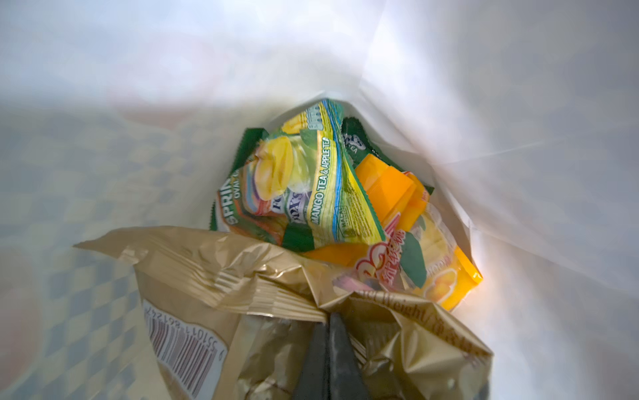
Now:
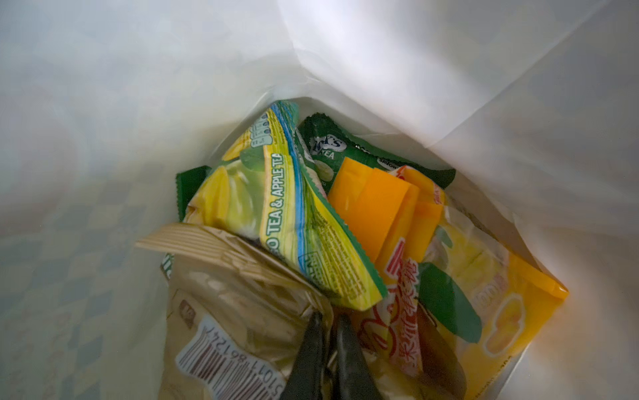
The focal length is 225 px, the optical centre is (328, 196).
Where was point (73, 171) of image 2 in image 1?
[207, 102]
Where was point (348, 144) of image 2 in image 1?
[367, 147]
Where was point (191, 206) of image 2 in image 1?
[257, 156]
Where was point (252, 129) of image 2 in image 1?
[308, 116]
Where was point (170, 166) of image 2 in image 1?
[246, 120]
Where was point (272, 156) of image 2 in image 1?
[322, 139]
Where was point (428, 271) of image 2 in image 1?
[409, 238]
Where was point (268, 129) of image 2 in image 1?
[320, 119]
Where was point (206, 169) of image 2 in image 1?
[263, 131]
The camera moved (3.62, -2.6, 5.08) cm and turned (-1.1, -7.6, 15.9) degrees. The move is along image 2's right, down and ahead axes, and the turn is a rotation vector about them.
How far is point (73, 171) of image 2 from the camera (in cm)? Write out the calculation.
Match in image 1: (207, 102)
Lens distortion: small
With the camera's turn undone = (207, 102) rotated by (1.1, 7.6, -15.9) degrees = (222, 134)
Disparity in x = 222 - 73 = 149 px
Pixels from centre = 222 - 328 = -106 px
Depth = (focal length · move right - pixels from centre · move ahead) / disparity = (225 · 3.62 - (-106) · 5.08) / 149 = (814.5 - (-538.48)) / 149 = 1352.98 / 149 = 9.1 cm
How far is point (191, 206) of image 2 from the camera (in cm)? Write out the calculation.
Match in image 1: (257, 156)
Lens distortion: small
With the camera's turn undone = (257, 156) rotated by (1.1, 7.6, -15.9) degrees = (280, 169)
Disparity in x = 280 - 191 = 89 px
Pixels from centre = 280 - 328 = -48 px
Depth = (focal length · move right - pixels from centre · move ahead) / disparity = (225 · 3.62 - (-48) · 5.08) / 89 = (814.5 - (-243.84)) / 89 = 1058.34 / 89 = 11.9 cm
